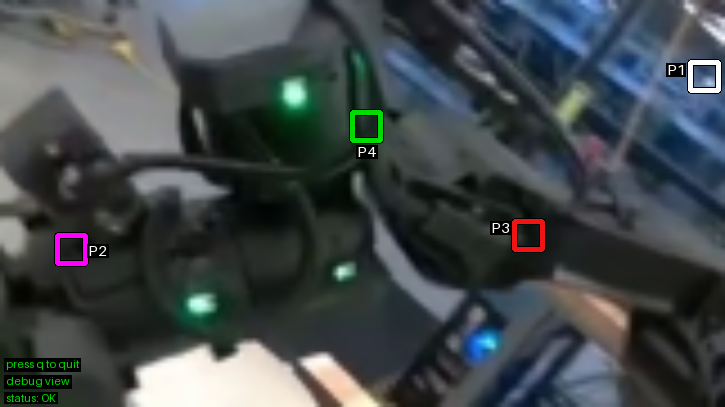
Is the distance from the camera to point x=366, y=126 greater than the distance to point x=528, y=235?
No
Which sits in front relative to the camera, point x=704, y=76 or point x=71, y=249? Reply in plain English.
Point x=71, y=249 is closer to the camera.
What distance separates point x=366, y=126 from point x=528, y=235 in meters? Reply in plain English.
Best guess: 0.107m.
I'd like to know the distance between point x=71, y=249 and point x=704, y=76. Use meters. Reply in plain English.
4.210m or so.
